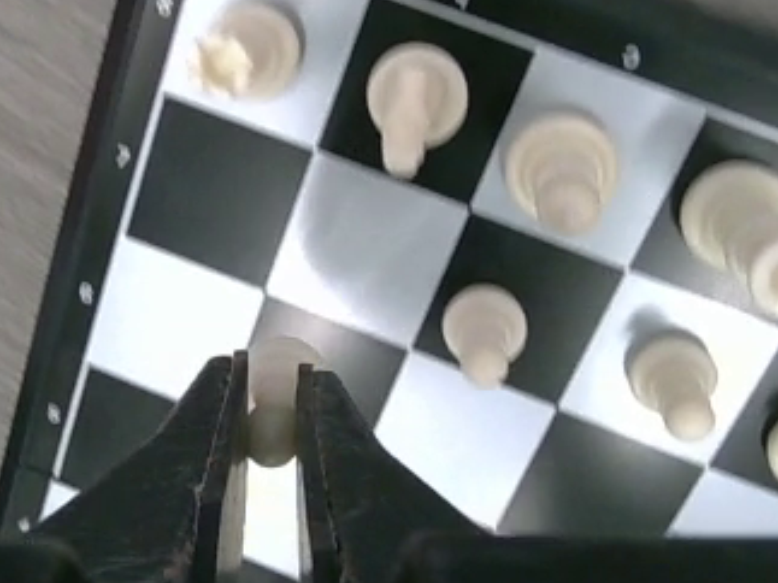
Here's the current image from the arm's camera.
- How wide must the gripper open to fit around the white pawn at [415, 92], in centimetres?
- 1.7 cm
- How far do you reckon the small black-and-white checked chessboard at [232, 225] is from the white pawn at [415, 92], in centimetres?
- 5.5 cm
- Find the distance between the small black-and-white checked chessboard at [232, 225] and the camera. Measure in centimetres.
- 18.9 cm
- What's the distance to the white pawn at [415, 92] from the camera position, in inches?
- 5.8 in
